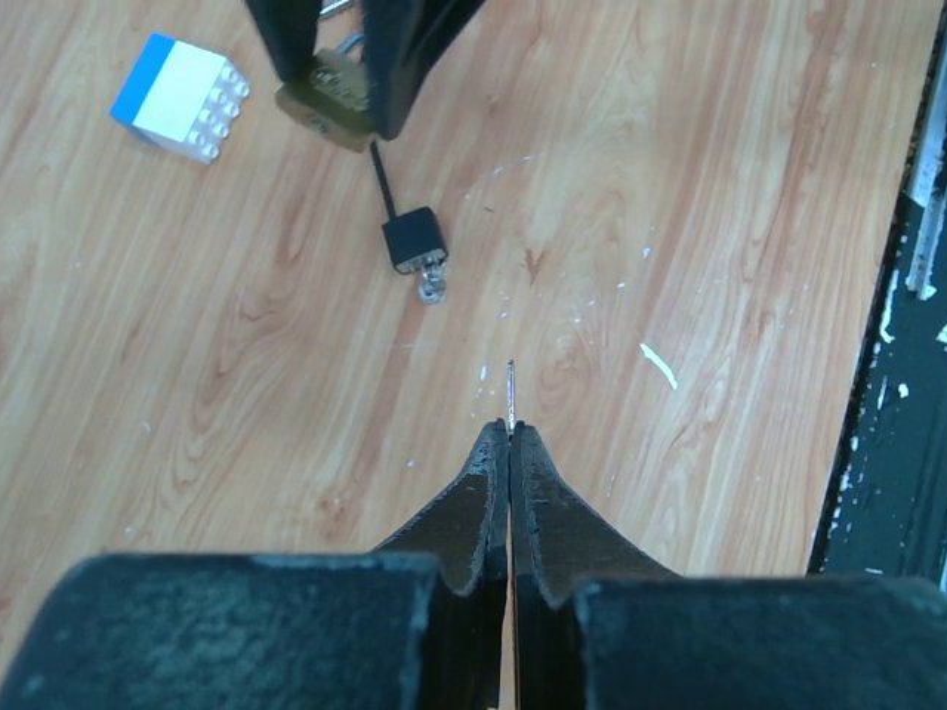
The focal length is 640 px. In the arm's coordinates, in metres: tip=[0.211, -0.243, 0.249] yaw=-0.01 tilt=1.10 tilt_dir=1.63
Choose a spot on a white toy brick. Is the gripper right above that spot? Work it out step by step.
White toy brick: pixel (185, 89)
Going straight down, the gripper lands at: (564, 470)
Gap right in the image ≈ -0.240 m
Gap up in the image ≈ 0.239 m
Image right, in the arm's axes = (cos(yaw), sin(yaw)) = (cos(-0.01), sin(-0.01)) = (1.000, -0.010)
Image up, in the arm's axes = (-sin(yaw), cos(yaw)) = (0.010, 1.000)
Move = gap right × image right + gap up × image up = -0.240 × (1.000, -0.010) + 0.239 × (0.010, 1.000) = (-0.238, 0.241) m
Goal = tip + move = (0.211, -0.243) + (-0.238, 0.241) = (-0.027, -0.002) m
Distance to move = √((-0.238)² + 0.241²) = 0.339 m
Lined up (within 0.02 m)? 0.339 ≥ 0.02, so no
